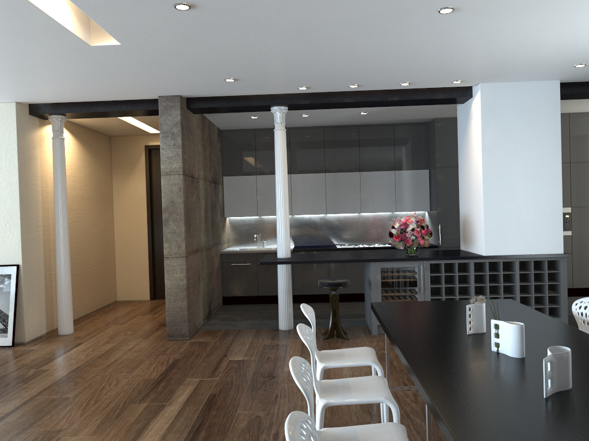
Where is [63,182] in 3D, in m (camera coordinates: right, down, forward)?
(-3.05, -0.51, 6.74)

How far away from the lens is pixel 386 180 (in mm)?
8793

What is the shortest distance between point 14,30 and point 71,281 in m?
3.80

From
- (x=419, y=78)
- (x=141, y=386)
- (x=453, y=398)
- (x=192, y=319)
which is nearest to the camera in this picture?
(x=453, y=398)

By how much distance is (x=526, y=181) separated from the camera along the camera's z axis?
607cm

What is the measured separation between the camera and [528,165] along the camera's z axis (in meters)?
6.07

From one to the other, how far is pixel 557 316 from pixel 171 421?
4.81 metres

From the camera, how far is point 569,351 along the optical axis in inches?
87.2

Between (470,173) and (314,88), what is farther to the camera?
(470,173)

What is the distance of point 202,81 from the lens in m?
5.61

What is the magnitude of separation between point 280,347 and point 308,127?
14.4ft

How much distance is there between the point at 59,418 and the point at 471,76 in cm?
527

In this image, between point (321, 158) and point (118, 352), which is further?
point (321, 158)

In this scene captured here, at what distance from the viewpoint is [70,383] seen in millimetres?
4739

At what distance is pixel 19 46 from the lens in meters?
4.27

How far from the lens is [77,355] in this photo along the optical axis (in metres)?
5.72

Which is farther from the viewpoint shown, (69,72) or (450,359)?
(69,72)

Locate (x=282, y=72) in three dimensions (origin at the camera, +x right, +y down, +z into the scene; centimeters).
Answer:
(-13, -155, 532)

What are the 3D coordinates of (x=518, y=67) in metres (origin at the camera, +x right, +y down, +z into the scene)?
(2.38, -1.63, 5.42)

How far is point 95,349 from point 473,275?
4563 mm

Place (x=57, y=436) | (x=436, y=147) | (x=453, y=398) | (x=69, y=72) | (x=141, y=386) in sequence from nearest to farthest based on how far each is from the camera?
(x=453, y=398)
(x=57, y=436)
(x=141, y=386)
(x=69, y=72)
(x=436, y=147)

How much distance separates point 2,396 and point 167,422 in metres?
1.75

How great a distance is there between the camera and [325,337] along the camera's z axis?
6.04 m
